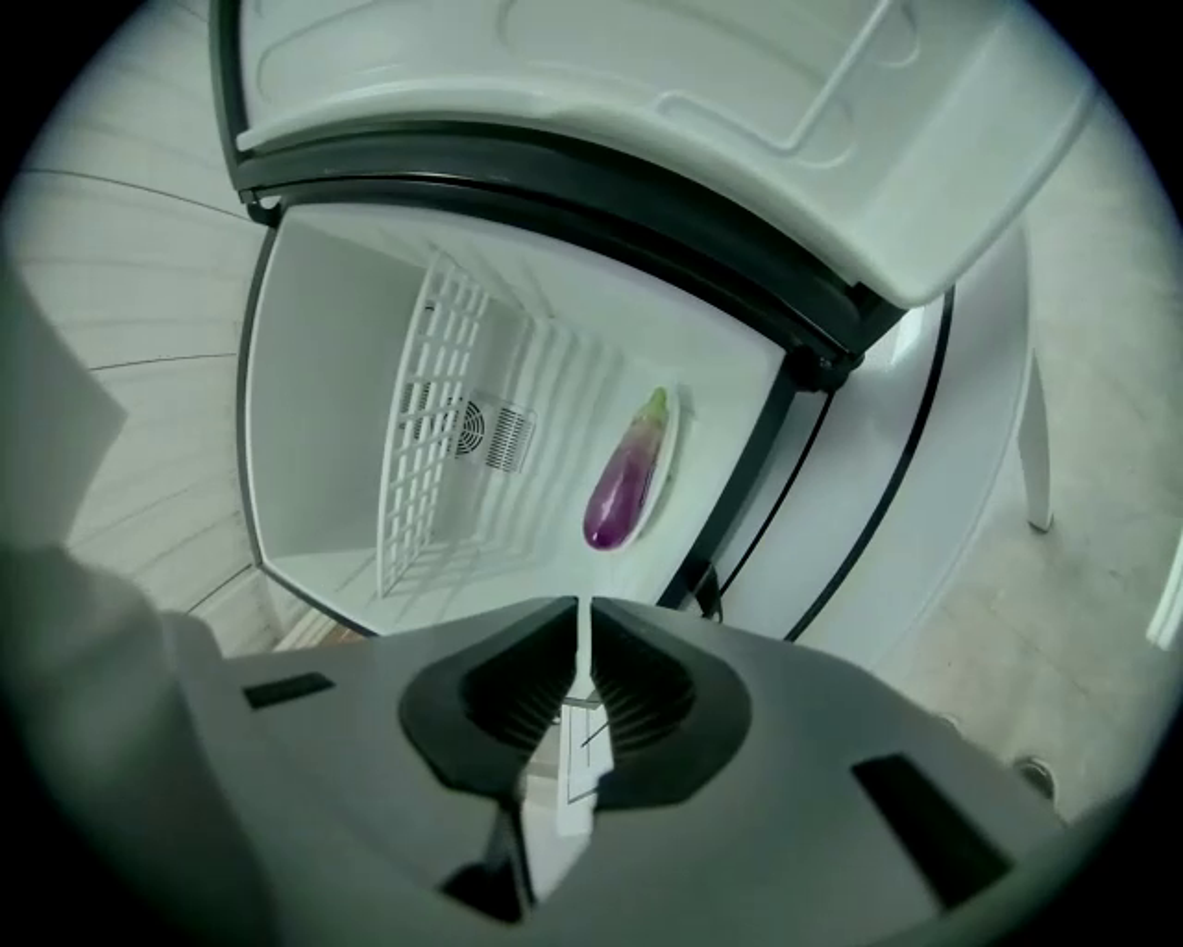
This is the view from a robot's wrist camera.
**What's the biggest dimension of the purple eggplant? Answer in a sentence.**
I'd put the purple eggplant at 17.4cm.

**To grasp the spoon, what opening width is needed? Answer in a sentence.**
I don't see a spoon.

